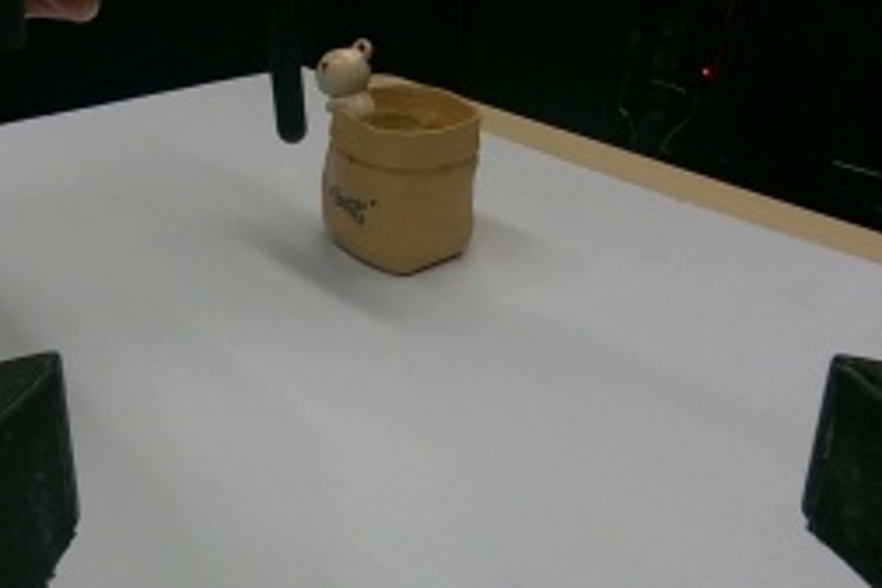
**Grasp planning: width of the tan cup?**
72 mm

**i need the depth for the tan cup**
It's 352 mm away.

